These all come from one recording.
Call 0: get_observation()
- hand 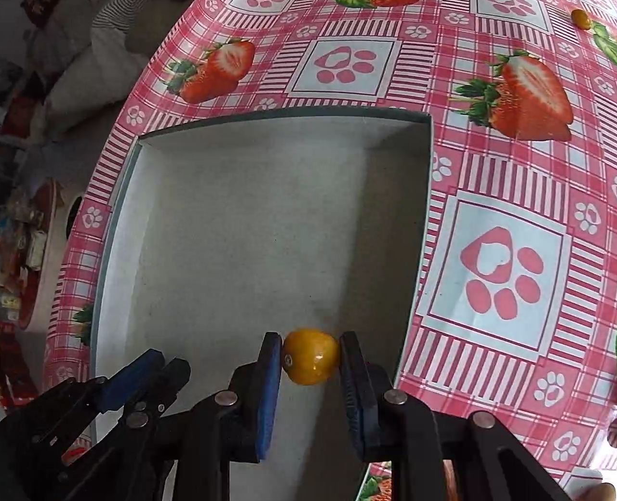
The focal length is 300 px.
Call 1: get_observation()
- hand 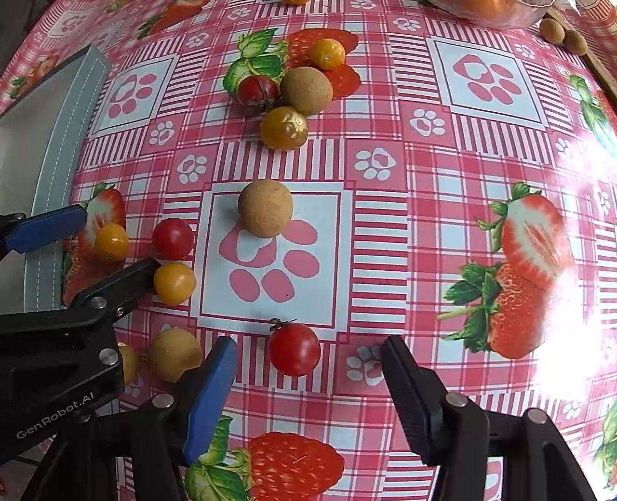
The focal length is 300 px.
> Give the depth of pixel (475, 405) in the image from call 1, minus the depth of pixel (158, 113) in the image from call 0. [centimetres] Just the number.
-15.4
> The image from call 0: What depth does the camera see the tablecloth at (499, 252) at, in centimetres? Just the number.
12.5
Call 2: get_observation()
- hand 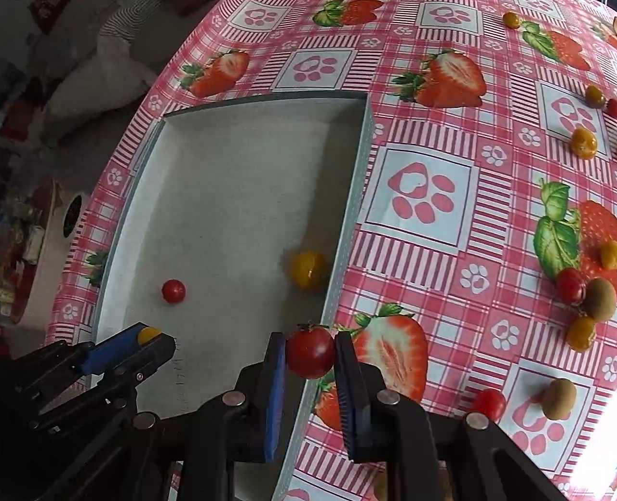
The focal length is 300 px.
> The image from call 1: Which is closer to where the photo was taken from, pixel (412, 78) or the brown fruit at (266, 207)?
brown fruit at (266, 207)
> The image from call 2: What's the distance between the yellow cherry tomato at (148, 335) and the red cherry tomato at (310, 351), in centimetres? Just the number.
12.7
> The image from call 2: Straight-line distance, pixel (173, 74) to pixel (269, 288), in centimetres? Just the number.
27.4
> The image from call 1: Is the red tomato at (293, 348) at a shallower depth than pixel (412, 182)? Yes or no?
yes
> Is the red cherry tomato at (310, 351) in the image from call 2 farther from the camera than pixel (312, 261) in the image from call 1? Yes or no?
no
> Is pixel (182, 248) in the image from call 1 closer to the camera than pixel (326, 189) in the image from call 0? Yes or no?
yes
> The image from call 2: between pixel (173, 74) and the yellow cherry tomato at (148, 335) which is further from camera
pixel (173, 74)
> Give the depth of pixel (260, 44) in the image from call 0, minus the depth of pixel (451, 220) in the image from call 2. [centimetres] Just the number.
5.2
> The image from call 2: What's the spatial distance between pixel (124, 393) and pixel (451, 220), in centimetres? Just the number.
21.9
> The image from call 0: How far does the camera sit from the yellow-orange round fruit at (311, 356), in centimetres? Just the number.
10.6
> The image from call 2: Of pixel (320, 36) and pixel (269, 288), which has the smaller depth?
pixel (269, 288)
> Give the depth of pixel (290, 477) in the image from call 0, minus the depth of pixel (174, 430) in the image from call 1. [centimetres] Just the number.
7.0
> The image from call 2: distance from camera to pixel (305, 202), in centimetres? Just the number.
21.0
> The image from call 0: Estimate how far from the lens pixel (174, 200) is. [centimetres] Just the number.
20.9
